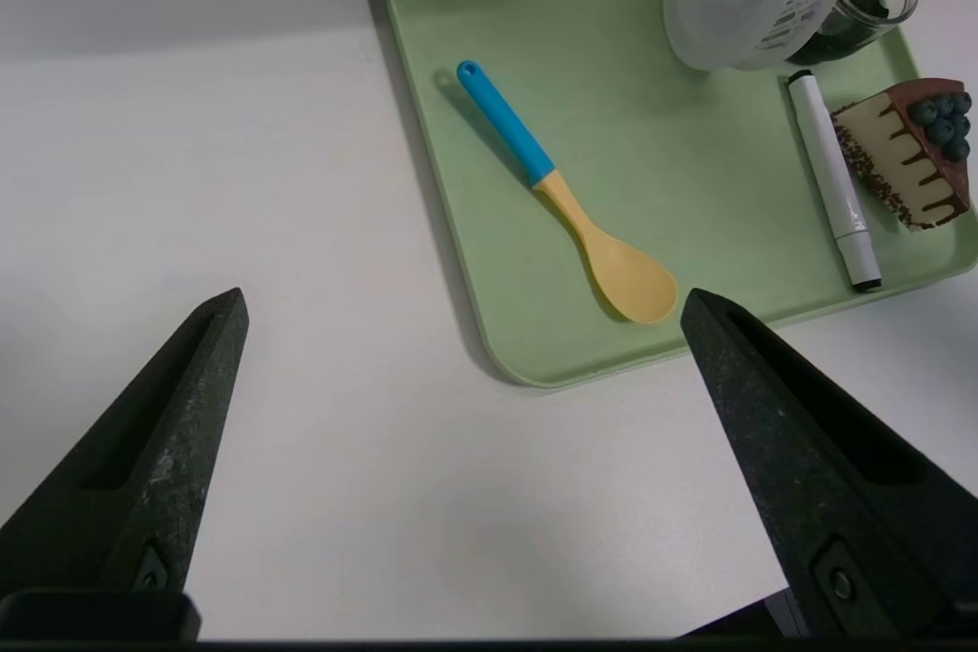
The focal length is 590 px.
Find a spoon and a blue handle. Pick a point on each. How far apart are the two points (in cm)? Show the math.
Spoon: at (637, 282), depth ≈ 33.5 cm
Blue handle: at (536, 161), depth ≈ 32.6 cm
Gap across the image ≈ 9.0 cm
Depth gap = 33.5 - 32.6 = 0.9 cm
Straight-line distance = sqrt(gap across the image^2 + depth gap^2) = sqrt(9.0^2 + 0.9^2) = 9.0 cm
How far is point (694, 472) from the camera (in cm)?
32.8
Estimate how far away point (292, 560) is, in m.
0.272
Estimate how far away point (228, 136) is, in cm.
30.5
